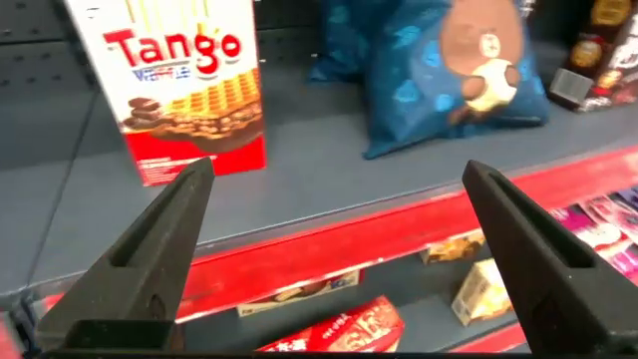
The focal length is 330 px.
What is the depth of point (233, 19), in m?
0.201
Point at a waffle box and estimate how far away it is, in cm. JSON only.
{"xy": [171, 48], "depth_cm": 20.1}
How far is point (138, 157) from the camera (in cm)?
23.9
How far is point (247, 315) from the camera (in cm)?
63.0
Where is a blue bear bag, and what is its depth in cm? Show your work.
Pixel: (455, 86)
Edge pixels: (365, 83), (532, 50)
Apparent size = √((532 - 365)² + (83 - 50)²) = 170 px
Physical size ≈ 15.2 cm
Distance = focal length · physical size / apparent size = 330 · 15.2 / 170 = 29.5 cm
